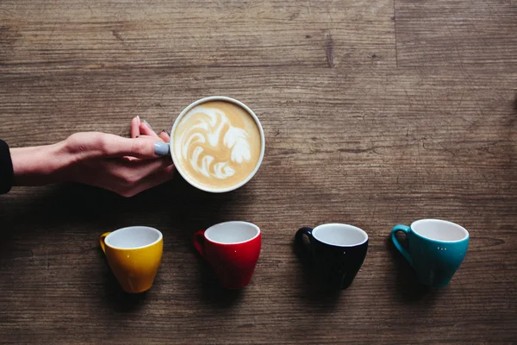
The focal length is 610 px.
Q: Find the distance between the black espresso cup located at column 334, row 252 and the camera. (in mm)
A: 616 millimetres
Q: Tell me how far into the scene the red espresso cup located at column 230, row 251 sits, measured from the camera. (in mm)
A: 608 millimetres
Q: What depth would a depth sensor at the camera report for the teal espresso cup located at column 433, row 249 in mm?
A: 623 millimetres
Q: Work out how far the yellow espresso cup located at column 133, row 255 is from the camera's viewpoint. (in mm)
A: 607 millimetres
